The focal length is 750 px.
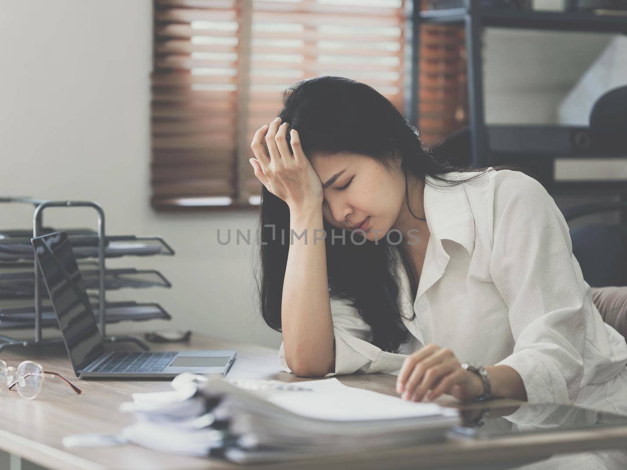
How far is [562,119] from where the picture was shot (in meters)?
2.61

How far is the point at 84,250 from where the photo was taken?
1.52m

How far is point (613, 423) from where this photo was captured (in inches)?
30.9

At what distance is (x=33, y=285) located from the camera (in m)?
1.46

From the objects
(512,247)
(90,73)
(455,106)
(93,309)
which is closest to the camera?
(512,247)

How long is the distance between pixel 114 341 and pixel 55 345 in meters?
0.17

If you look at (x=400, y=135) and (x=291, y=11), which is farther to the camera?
(x=291, y=11)

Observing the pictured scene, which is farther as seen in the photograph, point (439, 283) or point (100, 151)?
point (100, 151)

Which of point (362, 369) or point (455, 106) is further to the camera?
point (455, 106)

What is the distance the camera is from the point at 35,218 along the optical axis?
140cm

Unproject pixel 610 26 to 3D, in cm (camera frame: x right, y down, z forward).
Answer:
(90, -64, 230)

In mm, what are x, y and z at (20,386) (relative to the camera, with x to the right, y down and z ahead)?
(-402, 208, 1038)

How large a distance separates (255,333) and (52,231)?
0.67 meters

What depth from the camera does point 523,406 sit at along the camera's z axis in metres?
0.86

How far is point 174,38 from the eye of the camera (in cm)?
197

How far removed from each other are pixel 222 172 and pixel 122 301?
0.49 m

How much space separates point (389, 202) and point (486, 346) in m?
0.28

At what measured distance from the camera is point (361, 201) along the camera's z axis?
1.24 metres

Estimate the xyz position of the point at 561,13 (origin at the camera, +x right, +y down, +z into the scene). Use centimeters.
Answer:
(73, -65, 221)

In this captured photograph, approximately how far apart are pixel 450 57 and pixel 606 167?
0.61m

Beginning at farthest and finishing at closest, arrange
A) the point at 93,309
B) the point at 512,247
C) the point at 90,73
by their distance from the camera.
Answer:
the point at 90,73, the point at 93,309, the point at 512,247

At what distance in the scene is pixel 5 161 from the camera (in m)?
1.75

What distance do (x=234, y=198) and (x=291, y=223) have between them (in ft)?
2.64
